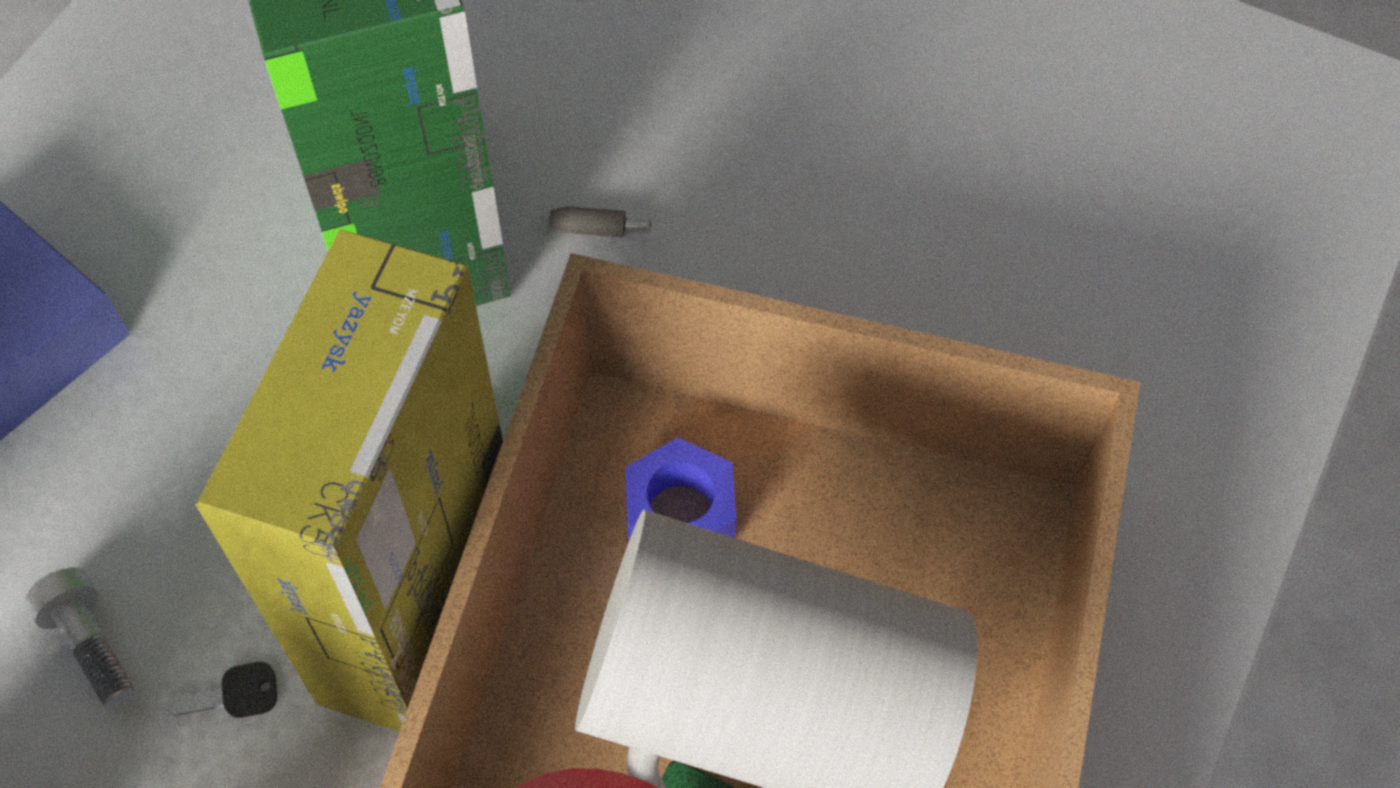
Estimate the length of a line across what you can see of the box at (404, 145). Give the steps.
Actual span ≈ 6.2 cm
Edge pixels: (299, 163), (483, 133)
Span in the image = √((483 − 299)² + (163 − 133)²) = 186 px
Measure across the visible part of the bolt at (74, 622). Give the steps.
Actual span ≈ 5.4 cm
Edge pixels: (47, 574), (122, 705)
Span in the image = √((122 − 47)² + (705 − 574)²) = 151 px
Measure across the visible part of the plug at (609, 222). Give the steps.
Actual span ≈ 4.1 cm
Edge pixels: (549, 218), (651, 226)
Span in the image = √((651 − 549)² + (226 − 218)²) = 102 px
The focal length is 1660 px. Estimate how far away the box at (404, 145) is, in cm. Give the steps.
Depth = focal length × actual span ÷ span in the image = 1660 × 6.2 ÷ 186 = 55.3 cm
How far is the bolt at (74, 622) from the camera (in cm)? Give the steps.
Depth = focal length × actual span ÷ span in the image = 1660 × 5.4 ÷ 151 = 59.4 cm
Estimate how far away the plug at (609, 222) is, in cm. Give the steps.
Depth = focal length × actual span ÷ span in the image = 1660 × 4.1 ÷ 102 = 66.7 cm
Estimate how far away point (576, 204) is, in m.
0.683
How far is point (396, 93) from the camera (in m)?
0.536
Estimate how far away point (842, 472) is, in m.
0.623
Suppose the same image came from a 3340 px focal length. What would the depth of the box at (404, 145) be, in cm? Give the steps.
Depth = focal length × actual span ÷ span in the image = 3340 × 6.2 ÷ 186 = 111.3 cm
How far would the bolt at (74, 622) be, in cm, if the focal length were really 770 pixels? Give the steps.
Depth = focal length × actual span ÷ span in the image = 770 × 5.4 ÷ 151 = 27.5 cm
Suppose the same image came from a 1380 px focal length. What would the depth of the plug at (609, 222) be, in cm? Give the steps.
Depth = focal length × actual span ÷ span in the image = 1380 × 4.1 ÷ 102 = 55.5 cm
